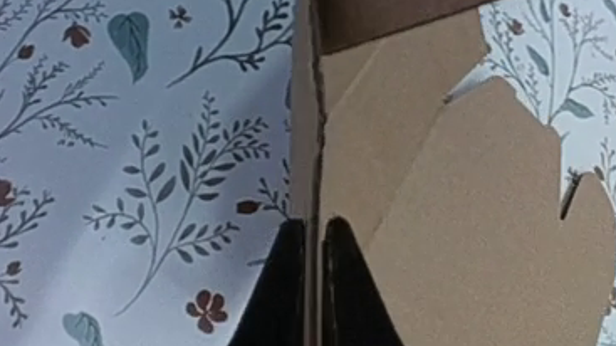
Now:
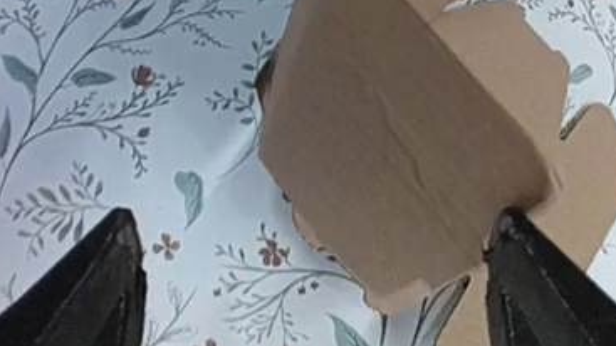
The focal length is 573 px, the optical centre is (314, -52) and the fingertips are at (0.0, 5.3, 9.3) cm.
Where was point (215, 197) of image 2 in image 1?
[116, 339]
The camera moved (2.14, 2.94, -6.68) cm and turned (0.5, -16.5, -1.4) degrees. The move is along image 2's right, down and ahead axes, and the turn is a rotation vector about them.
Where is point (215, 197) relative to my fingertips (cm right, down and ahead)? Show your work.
In image 1: (116, 339)
Lens distortion: too large to triangulate
Depth ≈ 25.3 cm
Right of the camera ≈ -4.7 cm
Down from the camera ≈ 11.9 cm
From the fingertips = (right, down, depth) − fingertips = (-4.7, 11.9, 25.3) − (0.0, 5.3, 9.3) = (-4.7, 6.6, 16.0) cm
Between the fingers? no
